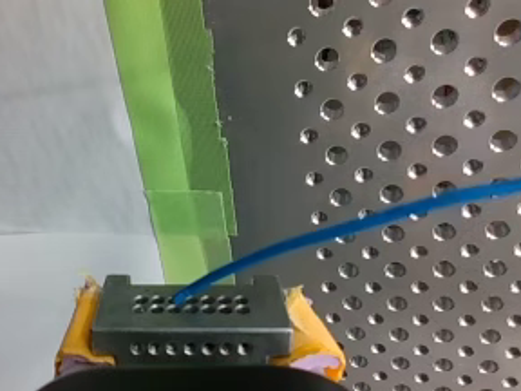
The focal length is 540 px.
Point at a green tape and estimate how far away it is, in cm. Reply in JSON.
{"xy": [161, 38], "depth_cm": 22.2}
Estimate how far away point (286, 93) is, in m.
0.219
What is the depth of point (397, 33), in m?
0.196
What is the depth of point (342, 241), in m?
0.253
